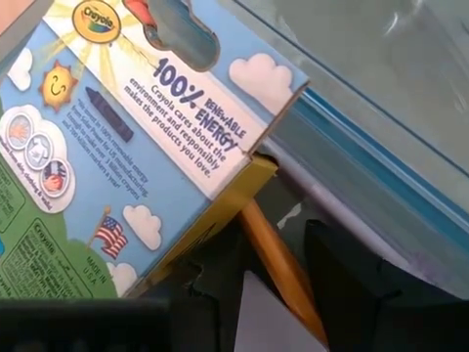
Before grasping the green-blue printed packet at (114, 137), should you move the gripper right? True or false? False.
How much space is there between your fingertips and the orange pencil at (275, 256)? 1.9 cm.
